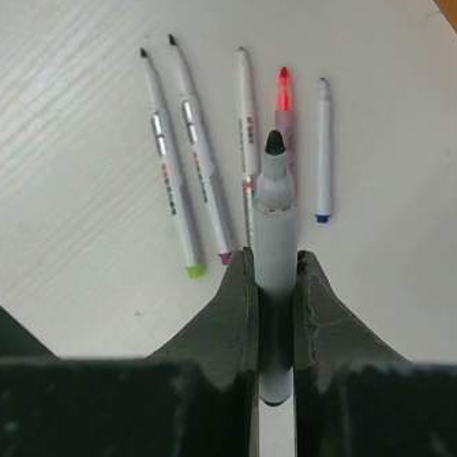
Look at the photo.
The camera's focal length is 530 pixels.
### Work out whether the thin white pen at column 164, row 137 or the grey pen at column 276, row 239 is the more distant one.
thin white pen

### What's the span of the grey pen at column 276, row 239 along its longest direction (mm)? Just the number.
52

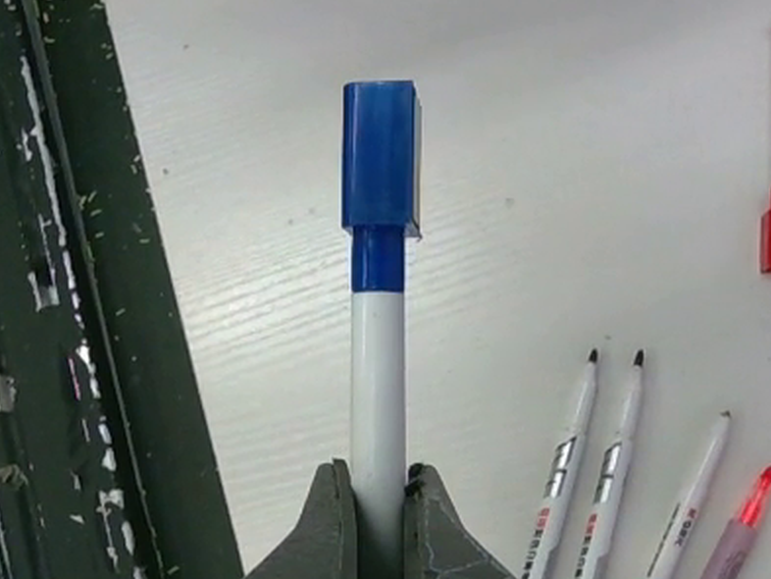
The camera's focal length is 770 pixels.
### What's the span of the small blue cap at column 381, row 108 along its longest direction (mm)? Just the number.
23

